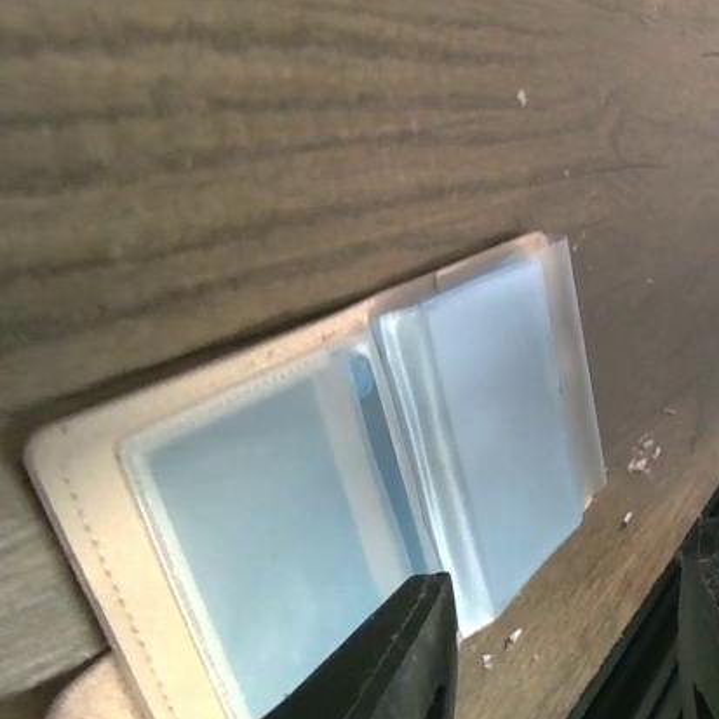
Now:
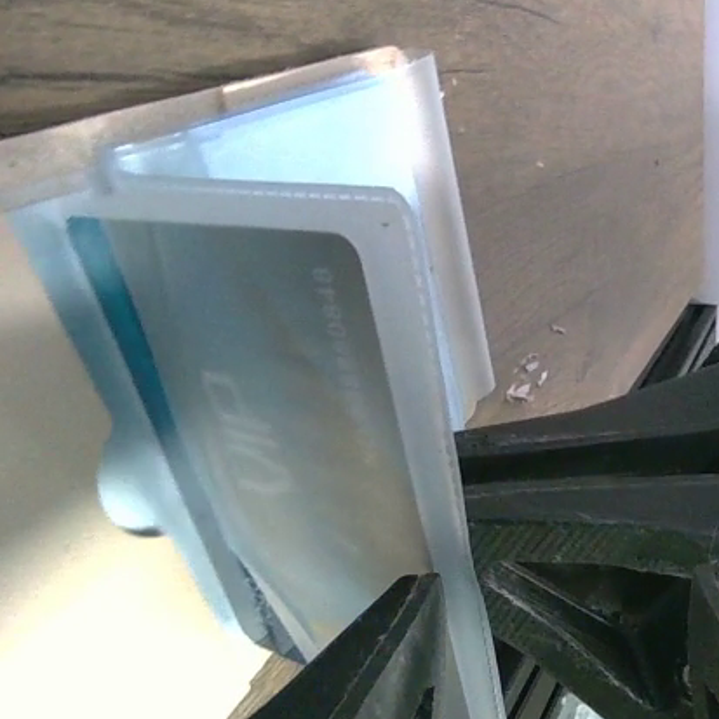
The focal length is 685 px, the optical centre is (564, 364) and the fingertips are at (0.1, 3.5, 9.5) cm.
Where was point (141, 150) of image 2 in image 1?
[395, 317]
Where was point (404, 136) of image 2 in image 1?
[547, 296]
